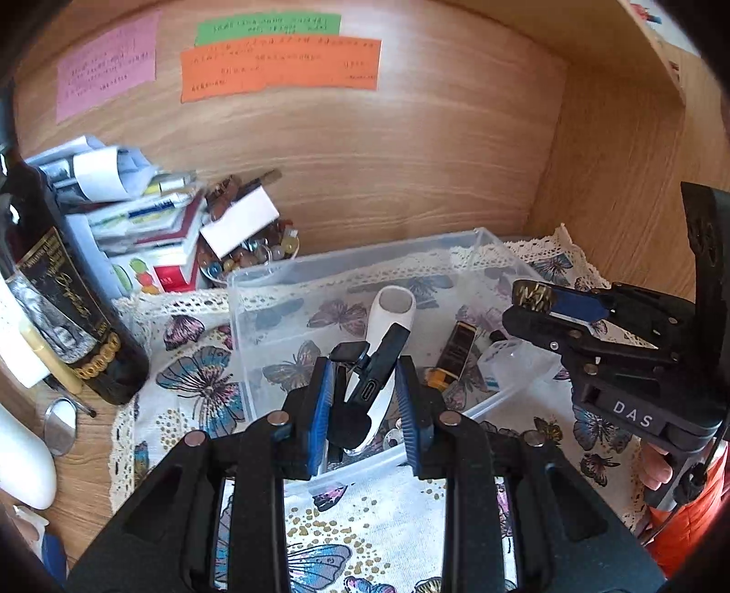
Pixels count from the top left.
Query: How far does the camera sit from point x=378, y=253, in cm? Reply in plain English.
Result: Measured from the camera, point x=378, y=253 is 25.5 cm away.
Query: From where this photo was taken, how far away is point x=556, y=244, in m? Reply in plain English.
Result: The distance between the lens and point x=556, y=244 is 0.373 m.
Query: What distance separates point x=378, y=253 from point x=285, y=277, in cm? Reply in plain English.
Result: Straight-line distance, point x=378, y=253 to point x=285, y=277: 8.8 cm.
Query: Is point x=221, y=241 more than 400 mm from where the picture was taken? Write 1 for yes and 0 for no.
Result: 0
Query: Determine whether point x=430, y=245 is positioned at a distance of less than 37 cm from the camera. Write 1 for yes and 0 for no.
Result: 1
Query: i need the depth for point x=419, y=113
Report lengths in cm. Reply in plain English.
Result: Relative to the camera, point x=419, y=113 sits at a depth of 27.6 cm.
